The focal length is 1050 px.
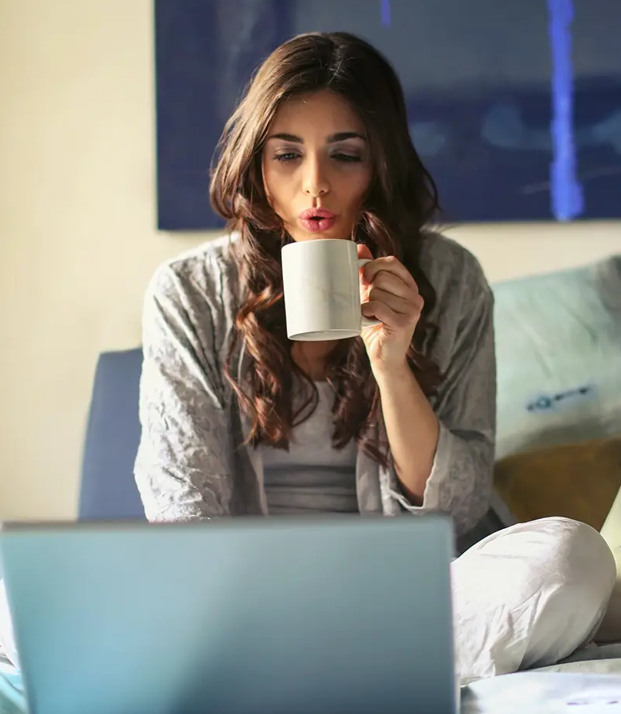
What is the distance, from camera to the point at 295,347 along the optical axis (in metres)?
1.58

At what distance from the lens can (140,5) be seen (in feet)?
7.49

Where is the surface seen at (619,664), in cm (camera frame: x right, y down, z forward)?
(29, 29, 98)

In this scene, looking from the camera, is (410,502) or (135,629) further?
(410,502)

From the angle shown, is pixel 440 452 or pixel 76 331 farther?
pixel 76 331

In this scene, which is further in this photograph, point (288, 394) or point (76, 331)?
point (76, 331)

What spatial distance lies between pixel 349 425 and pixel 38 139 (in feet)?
3.89

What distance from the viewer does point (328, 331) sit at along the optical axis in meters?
1.15

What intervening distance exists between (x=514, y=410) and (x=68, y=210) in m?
1.09

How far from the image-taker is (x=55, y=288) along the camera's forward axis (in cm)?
232

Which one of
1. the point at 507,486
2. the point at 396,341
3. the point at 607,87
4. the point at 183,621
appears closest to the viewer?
the point at 183,621

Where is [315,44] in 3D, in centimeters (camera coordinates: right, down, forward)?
(1, -45, 150)

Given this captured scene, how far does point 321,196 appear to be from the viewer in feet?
4.76

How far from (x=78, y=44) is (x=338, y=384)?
119 centimetres

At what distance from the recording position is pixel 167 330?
1556 mm

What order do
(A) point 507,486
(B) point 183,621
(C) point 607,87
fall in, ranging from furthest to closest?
1. (C) point 607,87
2. (A) point 507,486
3. (B) point 183,621

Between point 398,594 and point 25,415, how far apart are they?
5.86 feet

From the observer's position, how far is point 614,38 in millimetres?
2133

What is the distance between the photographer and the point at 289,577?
0.67m

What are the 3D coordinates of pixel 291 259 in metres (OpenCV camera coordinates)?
(-0.02, -0.11, 1.14)

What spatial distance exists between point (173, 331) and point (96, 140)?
0.90 meters

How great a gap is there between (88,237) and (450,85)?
0.85 meters

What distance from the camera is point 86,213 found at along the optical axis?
7.58 ft
